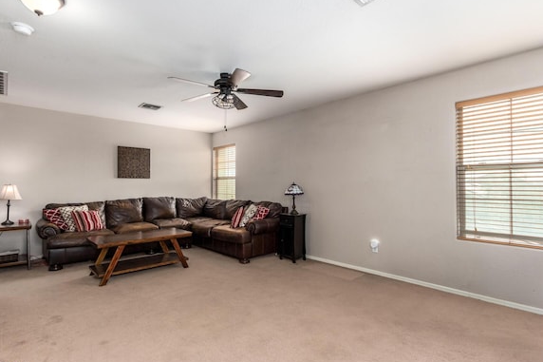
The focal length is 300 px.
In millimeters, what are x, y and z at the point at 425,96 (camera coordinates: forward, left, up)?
(3587, -1844, 1012)

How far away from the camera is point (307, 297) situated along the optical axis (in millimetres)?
3164

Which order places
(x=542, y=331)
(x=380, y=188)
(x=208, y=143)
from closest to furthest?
(x=542, y=331), (x=380, y=188), (x=208, y=143)

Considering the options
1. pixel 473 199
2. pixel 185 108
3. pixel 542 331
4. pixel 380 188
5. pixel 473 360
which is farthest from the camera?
pixel 185 108

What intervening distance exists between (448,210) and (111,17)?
379cm

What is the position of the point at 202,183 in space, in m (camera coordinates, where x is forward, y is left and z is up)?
(7.04, 1.65, -0.07)

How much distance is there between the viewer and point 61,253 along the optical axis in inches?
162

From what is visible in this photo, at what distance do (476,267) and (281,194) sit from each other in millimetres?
3099

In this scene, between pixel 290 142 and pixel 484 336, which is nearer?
pixel 484 336

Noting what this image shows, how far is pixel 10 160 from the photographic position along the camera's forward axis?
15.0ft

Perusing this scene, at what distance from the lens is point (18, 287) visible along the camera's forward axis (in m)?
3.39

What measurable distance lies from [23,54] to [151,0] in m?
1.80

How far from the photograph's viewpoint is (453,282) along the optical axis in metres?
3.35

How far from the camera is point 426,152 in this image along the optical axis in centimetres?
358

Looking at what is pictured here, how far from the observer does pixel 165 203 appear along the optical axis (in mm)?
6079

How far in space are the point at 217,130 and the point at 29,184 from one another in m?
3.66

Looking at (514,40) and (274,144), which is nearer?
(514,40)

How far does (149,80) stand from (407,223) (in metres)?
3.66

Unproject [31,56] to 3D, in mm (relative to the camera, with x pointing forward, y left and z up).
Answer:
(2918, 2398, 1243)

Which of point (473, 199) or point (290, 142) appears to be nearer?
point (473, 199)

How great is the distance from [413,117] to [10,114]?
5.94 meters

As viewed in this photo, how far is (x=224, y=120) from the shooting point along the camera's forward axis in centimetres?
578

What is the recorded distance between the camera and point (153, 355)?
6.77 ft
